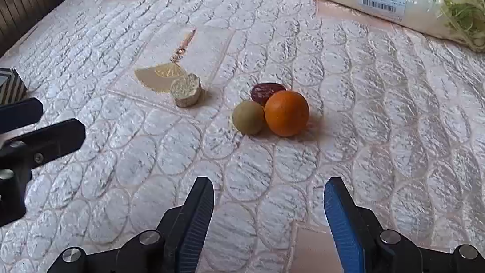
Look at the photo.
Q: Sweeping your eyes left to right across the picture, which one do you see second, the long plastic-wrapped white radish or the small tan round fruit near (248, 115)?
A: The long plastic-wrapped white radish.
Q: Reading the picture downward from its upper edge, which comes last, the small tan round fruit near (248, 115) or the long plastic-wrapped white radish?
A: The small tan round fruit.
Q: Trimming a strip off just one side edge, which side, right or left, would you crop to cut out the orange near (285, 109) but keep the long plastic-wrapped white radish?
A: Left.
